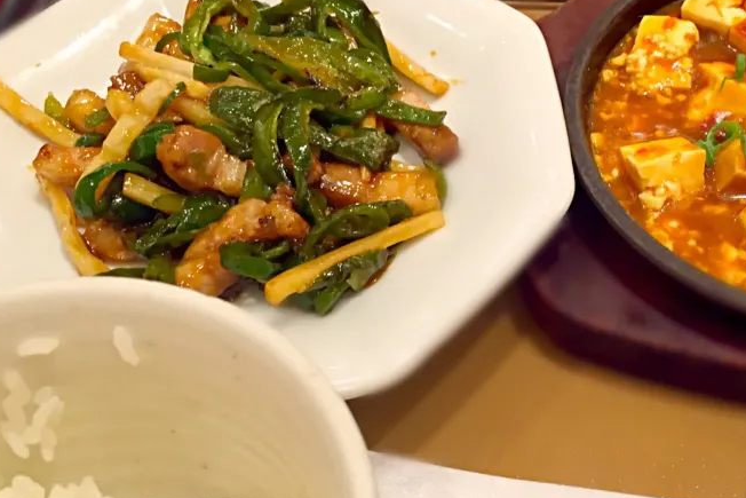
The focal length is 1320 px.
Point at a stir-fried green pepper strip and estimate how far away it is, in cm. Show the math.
Pixel: (328, 62)
Edges: (240, 36), (398, 81)
Size in pixels = sqrt((398 - 240)^2 + (81 - 36)^2) = 164 px
Real size ≈ 4.9 cm
Distance from the camera = focal length * real size / size in pixels = 1320 * 4.9 / 164 = 39.4 cm
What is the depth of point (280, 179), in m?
0.37
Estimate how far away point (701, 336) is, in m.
0.34
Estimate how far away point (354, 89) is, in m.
0.39
